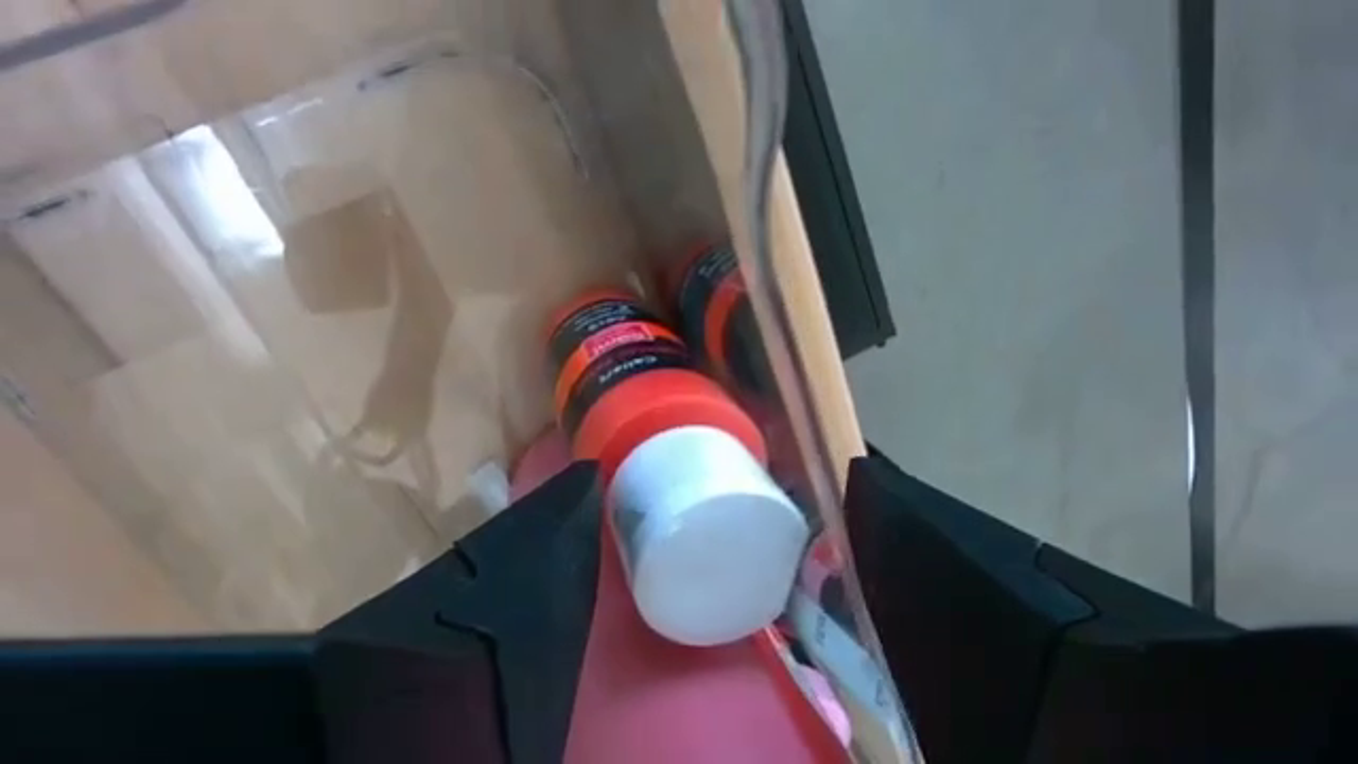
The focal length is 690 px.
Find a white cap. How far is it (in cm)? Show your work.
Position in the image: (709, 523)
Edge pixels: (682, 426), (742, 636)
Apparent span = sqrt((742 - 682)^2 + (636 - 426)^2) = 218 px
Actual span: about 3.2 cm
Depth = focal length * actual span / apparent span = 690 * 3.2 / 218 = 10.1 cm
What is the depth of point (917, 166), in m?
1.114
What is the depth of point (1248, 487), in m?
1.629
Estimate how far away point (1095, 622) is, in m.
0.060
